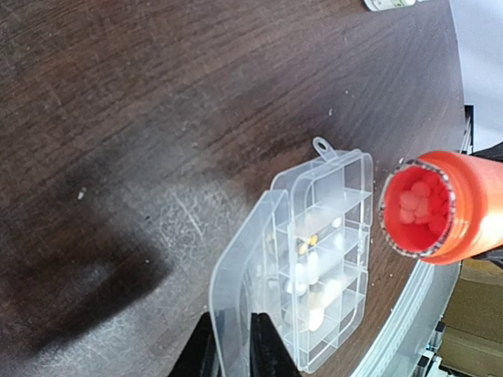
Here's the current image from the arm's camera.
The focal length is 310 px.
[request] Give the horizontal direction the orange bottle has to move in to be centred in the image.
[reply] left
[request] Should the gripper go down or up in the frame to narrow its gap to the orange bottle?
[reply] up
